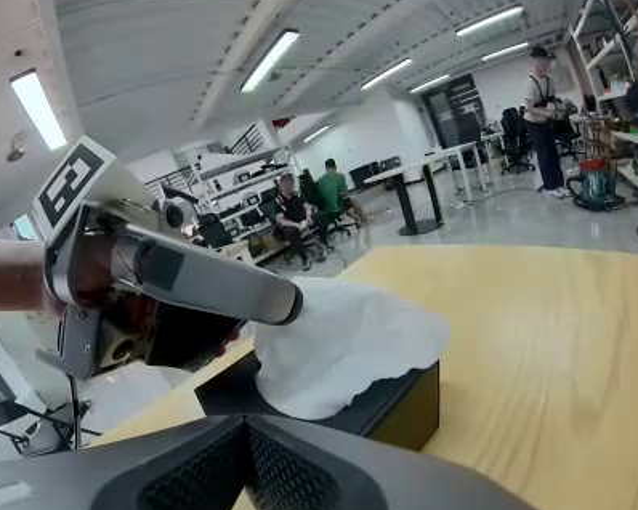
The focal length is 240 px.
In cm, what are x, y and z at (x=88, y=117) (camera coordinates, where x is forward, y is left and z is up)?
(188.4, 250.3, 178.7)

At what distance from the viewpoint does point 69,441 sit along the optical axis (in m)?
0.529

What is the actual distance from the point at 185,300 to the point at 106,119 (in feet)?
12.043

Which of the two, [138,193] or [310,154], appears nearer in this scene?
[138,193]

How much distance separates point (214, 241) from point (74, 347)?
3.259 metres

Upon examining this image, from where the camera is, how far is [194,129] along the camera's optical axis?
12.177 feet

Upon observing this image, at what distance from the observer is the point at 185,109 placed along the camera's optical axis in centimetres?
314.8

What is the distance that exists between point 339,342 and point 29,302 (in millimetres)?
219

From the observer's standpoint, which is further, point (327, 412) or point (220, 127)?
point (220, 127)

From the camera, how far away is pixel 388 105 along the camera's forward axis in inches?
221.31

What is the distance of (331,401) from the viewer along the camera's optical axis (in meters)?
0.109

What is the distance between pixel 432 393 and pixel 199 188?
421.0 centimetres

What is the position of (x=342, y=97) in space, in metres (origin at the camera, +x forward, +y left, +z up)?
(5.405, -0.689, 3.625)

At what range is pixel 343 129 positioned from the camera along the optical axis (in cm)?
569.1

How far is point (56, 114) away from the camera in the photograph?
1219 mm

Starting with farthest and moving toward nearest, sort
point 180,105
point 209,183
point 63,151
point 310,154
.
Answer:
point 310,154, point 209,183, point 180,105, point 63,151

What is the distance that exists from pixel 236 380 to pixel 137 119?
394.3 centimetres

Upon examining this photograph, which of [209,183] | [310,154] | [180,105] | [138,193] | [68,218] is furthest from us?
[310,154]

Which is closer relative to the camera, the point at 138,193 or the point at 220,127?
the point at 138,193

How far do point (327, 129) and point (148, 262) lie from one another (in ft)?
20.835

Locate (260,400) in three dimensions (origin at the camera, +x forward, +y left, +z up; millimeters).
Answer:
(122, 30, -84)

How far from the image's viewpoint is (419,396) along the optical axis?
4.52 inches

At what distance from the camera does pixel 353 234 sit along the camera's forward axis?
12.777 feet
